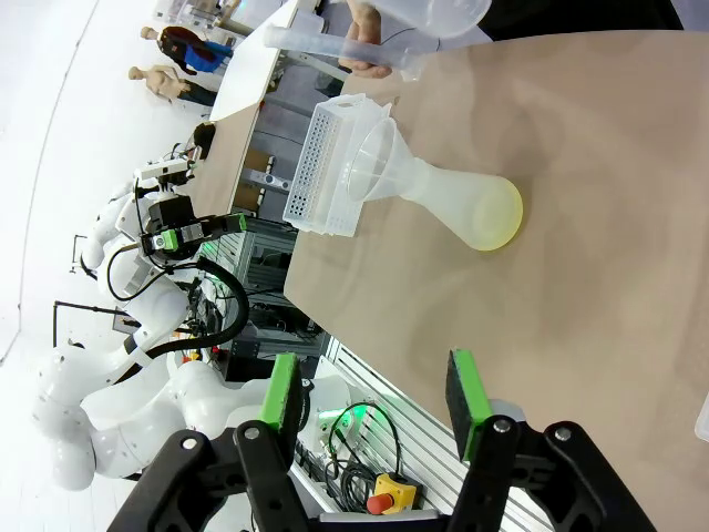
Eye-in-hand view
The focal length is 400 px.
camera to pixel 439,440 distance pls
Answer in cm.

69.7 cm

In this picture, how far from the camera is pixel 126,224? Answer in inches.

20.7 in

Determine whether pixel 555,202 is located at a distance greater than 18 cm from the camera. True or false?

true

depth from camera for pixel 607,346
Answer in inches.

14.6 in

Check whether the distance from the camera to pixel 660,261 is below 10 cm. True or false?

false

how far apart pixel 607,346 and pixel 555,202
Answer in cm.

18.6 cm

